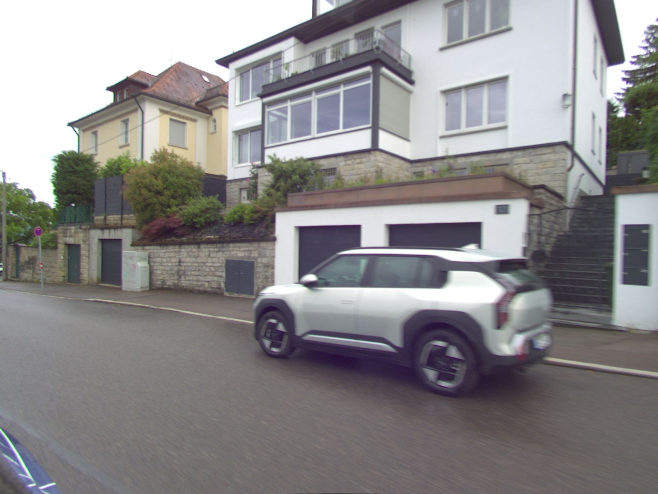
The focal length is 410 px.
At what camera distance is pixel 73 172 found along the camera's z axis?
24.5 metres

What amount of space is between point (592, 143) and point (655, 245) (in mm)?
12863

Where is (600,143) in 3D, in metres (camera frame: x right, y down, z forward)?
(13.19, -4.87, 19.56)

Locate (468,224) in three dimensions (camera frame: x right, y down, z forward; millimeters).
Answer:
(3081, -492, 8998)

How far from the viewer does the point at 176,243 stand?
52.2ft

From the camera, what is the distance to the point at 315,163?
553 inches

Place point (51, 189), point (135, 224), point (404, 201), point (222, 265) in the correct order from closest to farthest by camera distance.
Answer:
point (404, 201)
point (222, 265)
point (135, 224)
point (51, 189)

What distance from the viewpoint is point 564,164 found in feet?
41.4

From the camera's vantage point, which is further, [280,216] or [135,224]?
[135,224]

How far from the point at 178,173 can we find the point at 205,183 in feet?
11.3

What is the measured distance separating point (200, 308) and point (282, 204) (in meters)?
4.13

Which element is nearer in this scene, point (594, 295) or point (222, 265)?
point (594, 295)

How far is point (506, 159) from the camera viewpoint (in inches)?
537

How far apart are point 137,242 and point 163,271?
315cm

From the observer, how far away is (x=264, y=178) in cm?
1764

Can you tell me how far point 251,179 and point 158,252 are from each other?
6032 mm

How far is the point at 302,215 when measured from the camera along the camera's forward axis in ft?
39.0

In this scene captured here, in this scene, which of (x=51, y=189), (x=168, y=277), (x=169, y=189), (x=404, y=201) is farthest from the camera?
(x=51, y=189)

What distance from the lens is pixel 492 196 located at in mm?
8406

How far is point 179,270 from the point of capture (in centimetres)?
1589

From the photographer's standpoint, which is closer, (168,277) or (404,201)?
(404,201)

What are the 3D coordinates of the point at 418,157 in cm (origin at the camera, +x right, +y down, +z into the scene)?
(350, -336, 1582)

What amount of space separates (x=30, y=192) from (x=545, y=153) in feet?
257
